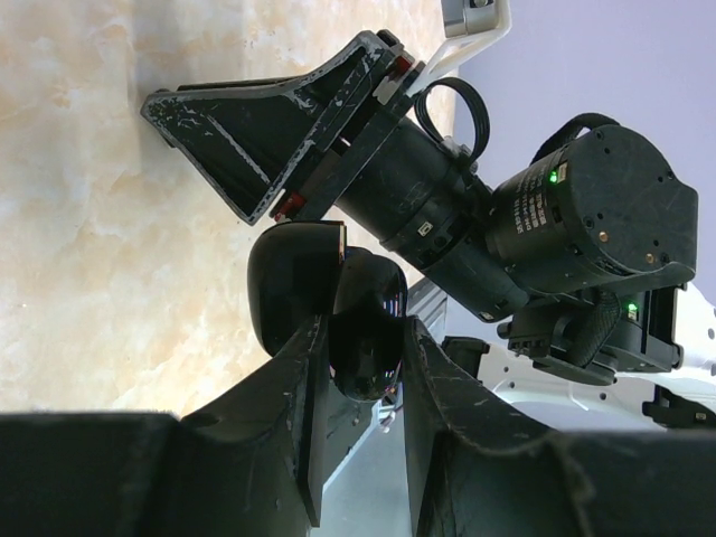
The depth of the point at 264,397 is 8 cm.
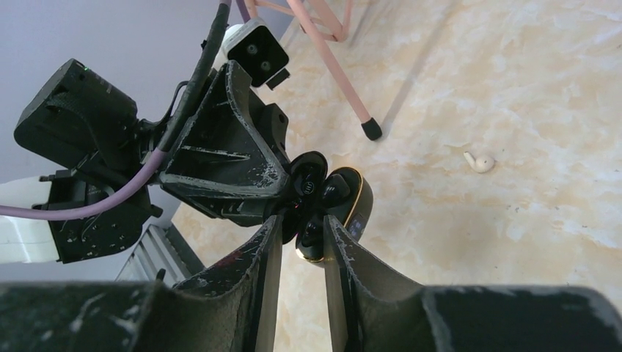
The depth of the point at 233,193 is 17 cm.
